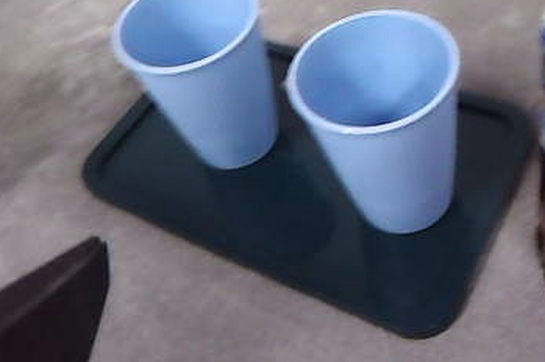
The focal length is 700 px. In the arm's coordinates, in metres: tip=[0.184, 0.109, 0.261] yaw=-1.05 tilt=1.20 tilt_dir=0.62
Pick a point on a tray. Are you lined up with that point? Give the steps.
Tray: at (299, 225)
Going straight down, the gripper lands: below the picture
Error right in the picture ~ -0.073 m
Error up in the picture ~ 0.177 m
Picture right, in the arm's axes = (cos(yaw), sin(yaw)) = (cos(-1.05), sin(-1.05)) = (0.498, -0.867)
Picture up, in the arm's axes = (-sin(yaw), cos(yaw)) = (0.867, 0.498)
Move = error right * picture right + error up * picture up = -0.073 * (0.498, -0.867) + 0.177 * (0.867, 0.498) = (0.117, 0.151) m
New position = tip + move = (0.184, 0.109) + (0.117, 0.151) = (0.301, 0.260) m
Distance to move = sqrt(0.117**2 + 0.151**2) = 0.191 m
Lined up (within 0.02 m)? 0.191 >= 0.02, so no
